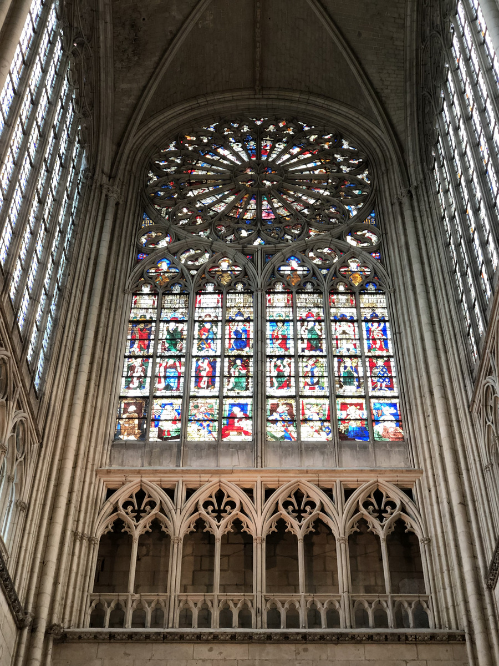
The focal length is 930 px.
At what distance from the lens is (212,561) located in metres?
14.5

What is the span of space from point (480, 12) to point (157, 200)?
8614mm

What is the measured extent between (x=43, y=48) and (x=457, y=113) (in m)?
7.10

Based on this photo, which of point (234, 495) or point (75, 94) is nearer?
point (234, 495)

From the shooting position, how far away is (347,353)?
17.0m

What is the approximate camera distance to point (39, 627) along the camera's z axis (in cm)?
1256

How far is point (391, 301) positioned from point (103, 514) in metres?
6.95

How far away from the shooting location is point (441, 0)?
17547mm

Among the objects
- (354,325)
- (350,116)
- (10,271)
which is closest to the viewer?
(10,271)

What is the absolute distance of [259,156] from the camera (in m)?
21.7

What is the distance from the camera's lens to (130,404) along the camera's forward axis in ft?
53.6

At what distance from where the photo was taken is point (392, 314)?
1756 cm

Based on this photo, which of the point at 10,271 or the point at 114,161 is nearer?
the point at 10,271

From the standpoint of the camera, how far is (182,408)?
16203mm

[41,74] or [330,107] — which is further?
[330,107]

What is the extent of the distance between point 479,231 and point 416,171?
5595 millimetres

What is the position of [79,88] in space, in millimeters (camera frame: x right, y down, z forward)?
(-3297, -4723, 17984)

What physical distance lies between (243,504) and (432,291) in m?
5.38

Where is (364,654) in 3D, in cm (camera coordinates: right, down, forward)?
(158, 440, 1274)

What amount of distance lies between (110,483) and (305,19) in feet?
39.3

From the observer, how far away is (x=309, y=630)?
42.5 ft

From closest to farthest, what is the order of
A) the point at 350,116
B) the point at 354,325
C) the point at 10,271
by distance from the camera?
the point at 10,271 → the point at 354,325 → the point at 350,116

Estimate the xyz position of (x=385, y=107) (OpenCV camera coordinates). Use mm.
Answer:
(3062, -5071, 20922)
